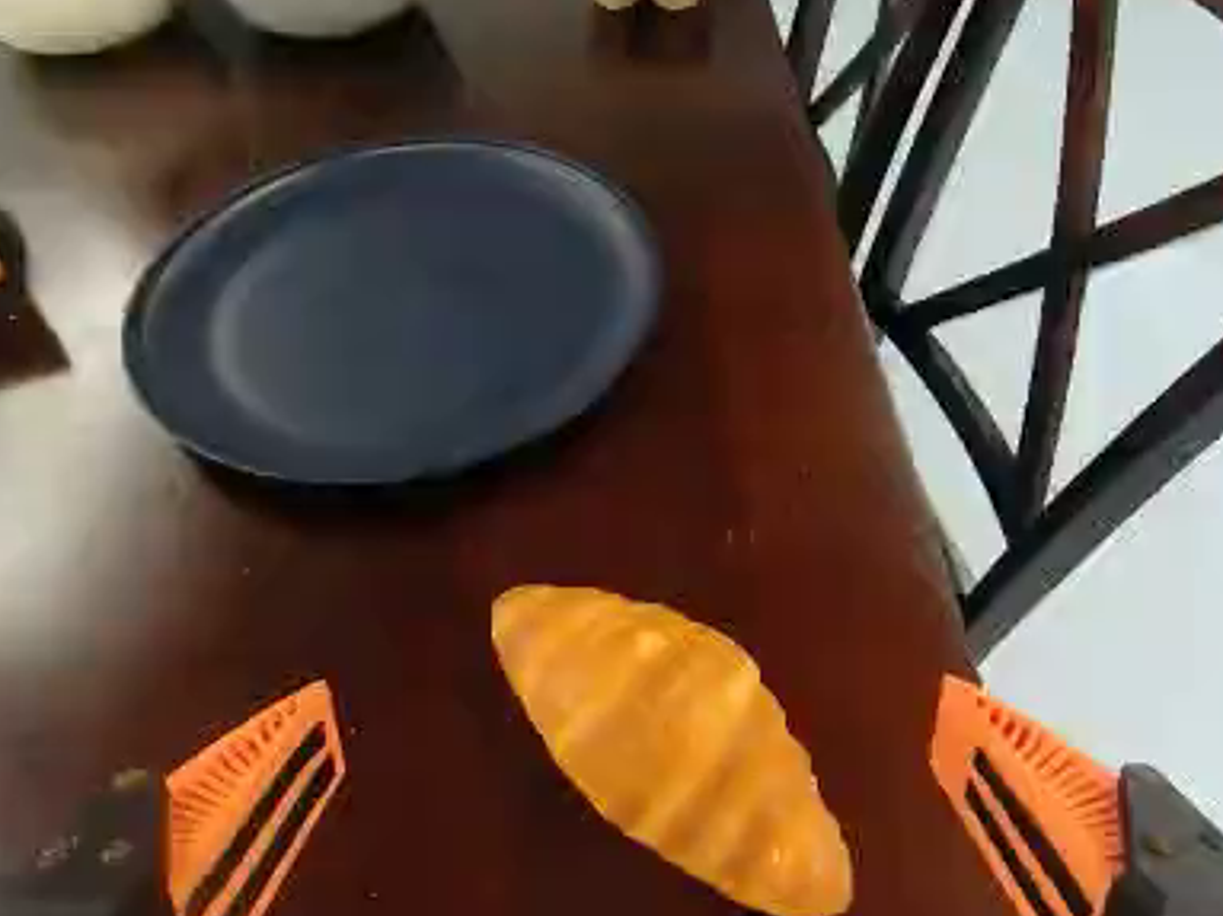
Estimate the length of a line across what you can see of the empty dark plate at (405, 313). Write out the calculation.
True span: about 25.4 cm
Opposite edges: (122, 349), (660, 282)
Span in the image = sqrt((660 - 122)^2 + (349 - 282)^2) = 542 px
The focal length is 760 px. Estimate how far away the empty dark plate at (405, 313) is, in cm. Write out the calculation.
Depth = focal length * true span / span in the image = 760 * 25.4 / 542 = 35.6 cm
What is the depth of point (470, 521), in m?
0.313
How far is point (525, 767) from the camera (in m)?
0.257
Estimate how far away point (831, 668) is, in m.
0.275
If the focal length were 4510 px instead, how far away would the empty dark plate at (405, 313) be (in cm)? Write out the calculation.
Depth = focal length * true span / span in the image = 4510 * 25.4 / 542 = 211.4 cm
